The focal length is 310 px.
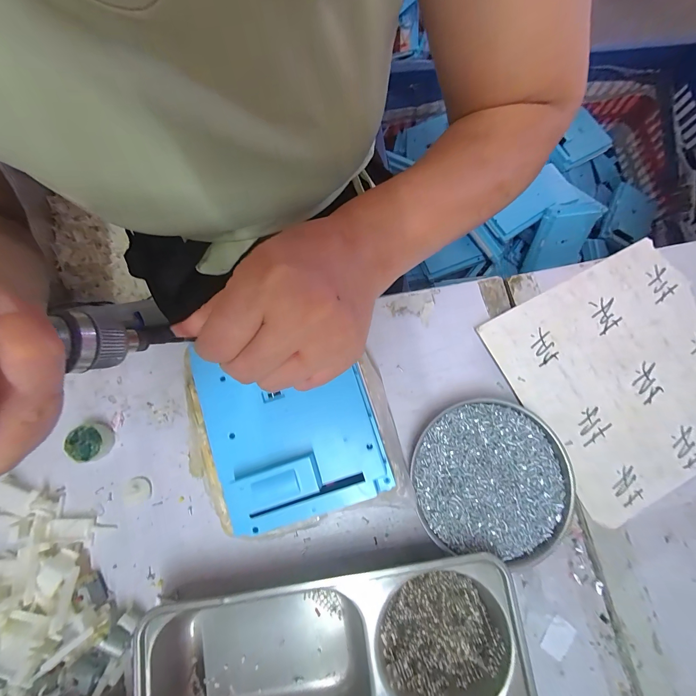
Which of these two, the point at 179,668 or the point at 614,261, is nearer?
the point at 179,668

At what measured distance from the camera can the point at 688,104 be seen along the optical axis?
2.477ft

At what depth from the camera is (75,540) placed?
268mm

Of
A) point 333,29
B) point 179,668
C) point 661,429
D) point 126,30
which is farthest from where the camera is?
point 661,429

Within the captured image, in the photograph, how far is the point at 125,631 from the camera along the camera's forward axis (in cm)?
24.5

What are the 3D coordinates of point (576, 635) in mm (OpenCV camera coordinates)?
(193, 243, 261)

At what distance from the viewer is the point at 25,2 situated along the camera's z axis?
0.131 meters

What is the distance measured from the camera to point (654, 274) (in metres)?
0.324

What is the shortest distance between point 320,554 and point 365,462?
114 millimetres

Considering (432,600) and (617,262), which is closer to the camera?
(432,600)

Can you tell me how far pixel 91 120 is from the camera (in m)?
0.167

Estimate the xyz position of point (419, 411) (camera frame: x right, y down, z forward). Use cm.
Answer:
(6.8, 6.0, 29.4)

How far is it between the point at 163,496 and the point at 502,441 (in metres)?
0.311

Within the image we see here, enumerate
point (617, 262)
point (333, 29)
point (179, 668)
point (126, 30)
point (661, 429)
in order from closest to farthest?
point (126, 30), point (333, 29), point (179, 668), point (661, 429), point (617, 262)

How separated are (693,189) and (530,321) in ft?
2.875

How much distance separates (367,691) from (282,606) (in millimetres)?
85

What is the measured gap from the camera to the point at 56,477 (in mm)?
284

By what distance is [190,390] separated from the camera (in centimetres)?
25.8

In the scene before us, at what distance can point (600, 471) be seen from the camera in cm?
28.1

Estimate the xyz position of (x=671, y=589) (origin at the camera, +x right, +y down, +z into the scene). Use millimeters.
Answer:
(275, 205, 263)

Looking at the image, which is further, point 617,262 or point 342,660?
point 617,262

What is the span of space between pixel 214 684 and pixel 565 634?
29.4cm

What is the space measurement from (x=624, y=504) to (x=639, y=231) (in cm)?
88.0
